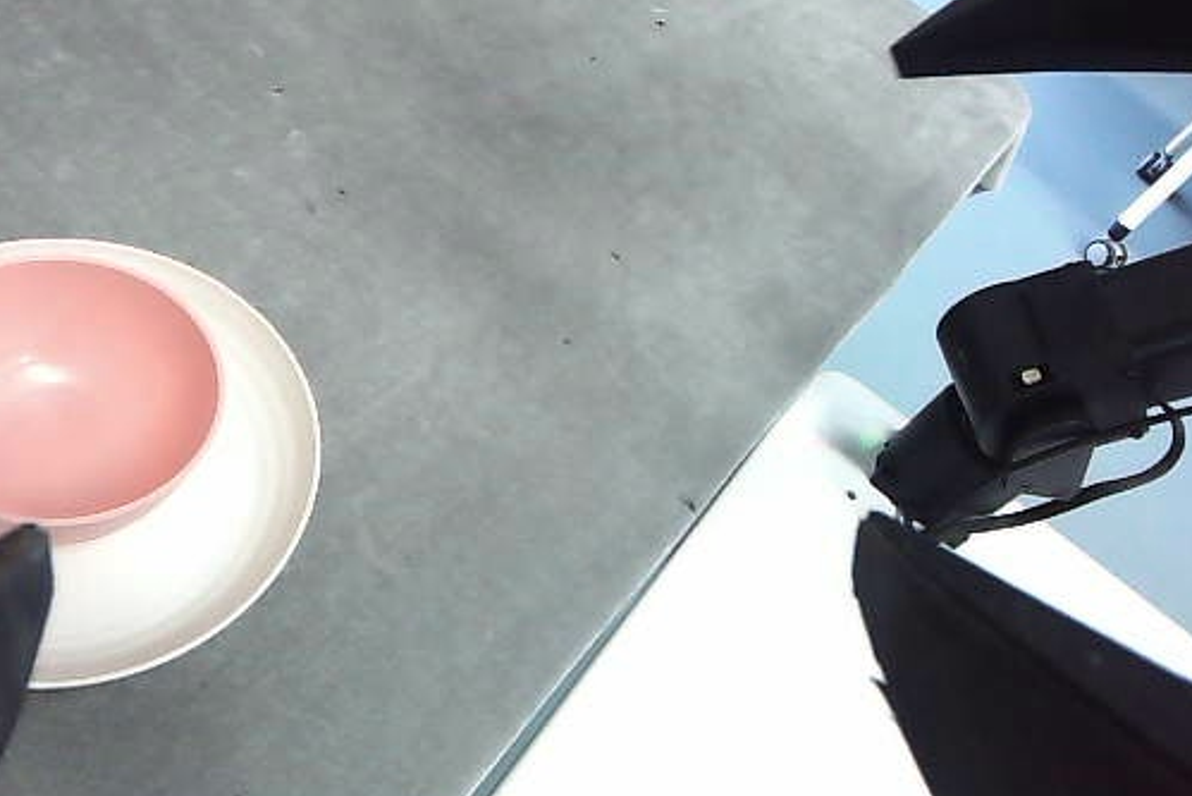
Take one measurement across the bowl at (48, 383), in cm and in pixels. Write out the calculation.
True size ≈ 11.5 cm
Opposite edges: (50, 259), (50, 527)
Apparent size = 527 − 259 = 268 px
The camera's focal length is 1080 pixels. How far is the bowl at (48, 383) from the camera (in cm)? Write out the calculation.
Distance = focal length × true size ÷ apparent size = 1080 × 11.5 ÷ 268 = 46.3 cm
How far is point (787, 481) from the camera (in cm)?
57.1
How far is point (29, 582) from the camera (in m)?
0.12
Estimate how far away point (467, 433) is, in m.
0.53
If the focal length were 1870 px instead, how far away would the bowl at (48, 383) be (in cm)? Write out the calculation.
Distance = focal length × true size ÷ apparent size = 1870 × 11.5 ÷ 268 = 80.2 cm
